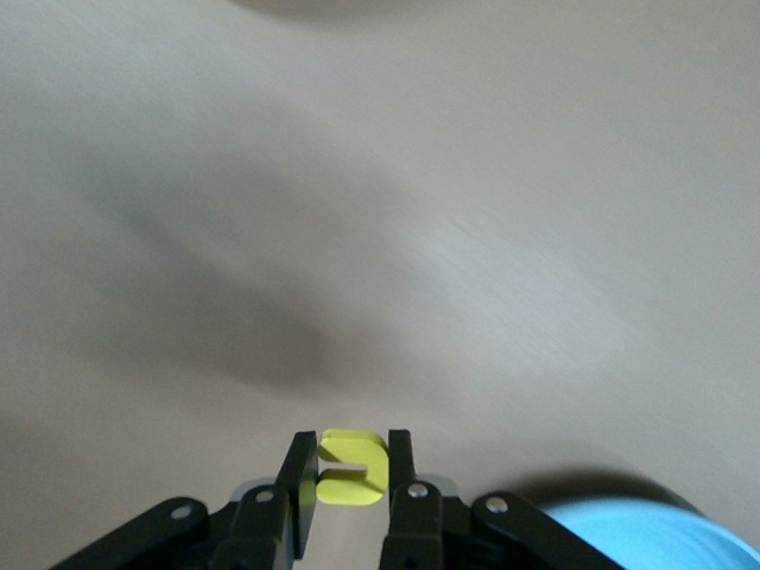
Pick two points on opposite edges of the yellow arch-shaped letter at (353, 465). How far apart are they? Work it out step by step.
Physical size ≈ 2.4 cm
Endpoints: (351, 505), (355, 430)
Apparent size = √((355 − 351)² + (505 − 430)²) = 75 px
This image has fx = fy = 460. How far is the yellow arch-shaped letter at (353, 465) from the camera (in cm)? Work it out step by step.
Depth = focal length × physical size ÷ apparent size = 460 × 2.4 ÷ 75 = 14.7 cm
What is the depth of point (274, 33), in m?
0.201
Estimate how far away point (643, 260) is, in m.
0.219
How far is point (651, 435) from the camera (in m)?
0.230
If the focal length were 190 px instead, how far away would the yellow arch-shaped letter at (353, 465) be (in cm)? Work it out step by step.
Depth = focal length × physical size ÷ apparent size = 190 × 2.4 ÷ 75 = 6.1 cm
